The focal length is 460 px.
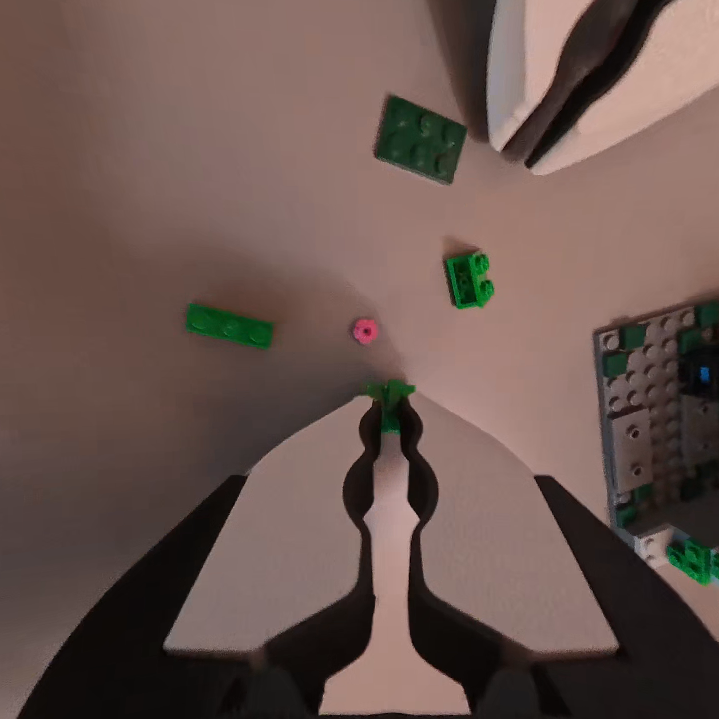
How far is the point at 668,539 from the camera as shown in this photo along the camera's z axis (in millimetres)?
165

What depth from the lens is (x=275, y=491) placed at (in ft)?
0.294

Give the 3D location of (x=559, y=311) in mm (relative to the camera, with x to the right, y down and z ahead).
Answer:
(72, -15, 163)

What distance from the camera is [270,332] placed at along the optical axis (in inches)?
5.66

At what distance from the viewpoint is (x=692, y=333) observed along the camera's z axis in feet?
0.544

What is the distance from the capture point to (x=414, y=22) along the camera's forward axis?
0.472 feet

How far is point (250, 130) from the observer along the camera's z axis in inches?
5.53

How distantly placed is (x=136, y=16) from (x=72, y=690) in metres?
0.148

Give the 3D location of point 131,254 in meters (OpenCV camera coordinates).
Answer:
(-0.062, -0.027, 0.139)

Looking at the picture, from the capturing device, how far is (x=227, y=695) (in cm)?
5.4

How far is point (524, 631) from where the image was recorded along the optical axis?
0.193 ft

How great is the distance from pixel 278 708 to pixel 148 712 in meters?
0.016

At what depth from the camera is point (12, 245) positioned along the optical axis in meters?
0.134

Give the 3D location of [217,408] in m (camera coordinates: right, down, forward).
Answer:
(-0.044, 0.017, 0.148)
